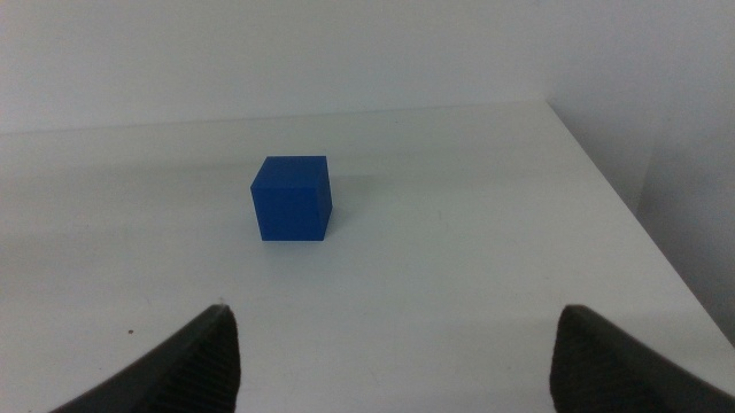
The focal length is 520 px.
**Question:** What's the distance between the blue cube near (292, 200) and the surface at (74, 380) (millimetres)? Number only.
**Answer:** 180

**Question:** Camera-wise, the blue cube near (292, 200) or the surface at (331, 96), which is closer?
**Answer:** blue cube near (292, 200)

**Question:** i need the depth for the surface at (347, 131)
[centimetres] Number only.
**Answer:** 58.6

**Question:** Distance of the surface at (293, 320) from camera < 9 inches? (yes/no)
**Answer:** no

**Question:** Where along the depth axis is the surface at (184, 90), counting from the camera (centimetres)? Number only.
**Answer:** 61.0

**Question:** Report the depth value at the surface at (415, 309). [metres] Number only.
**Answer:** 0.343

